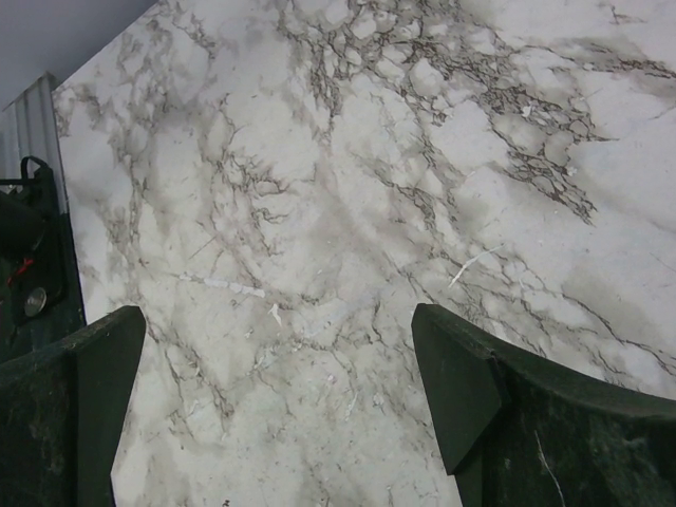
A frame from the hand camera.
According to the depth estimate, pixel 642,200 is 273mm from the camera.
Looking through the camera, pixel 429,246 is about 309mm away.
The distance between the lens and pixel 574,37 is 329mm.
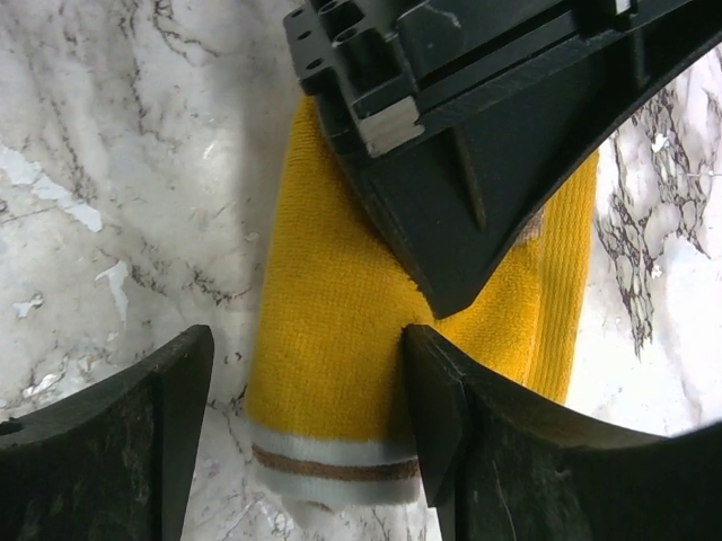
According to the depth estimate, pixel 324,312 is 130mm from the camera.
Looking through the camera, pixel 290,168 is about 139mm away.
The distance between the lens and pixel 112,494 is 75mm.
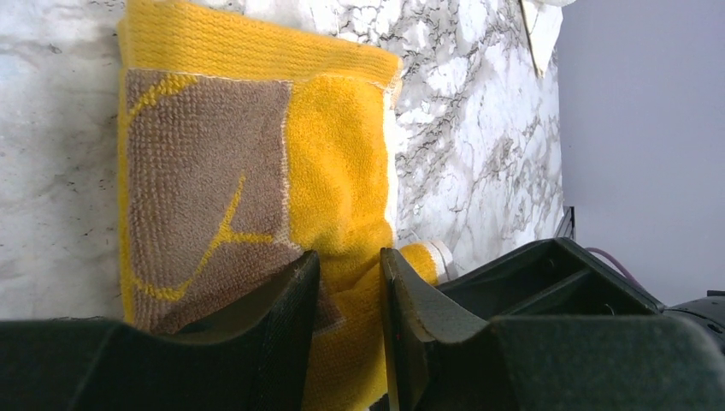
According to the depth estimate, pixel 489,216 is 354mm from the camera.
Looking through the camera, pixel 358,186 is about 154mm away.
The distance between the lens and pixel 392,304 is 100mm.
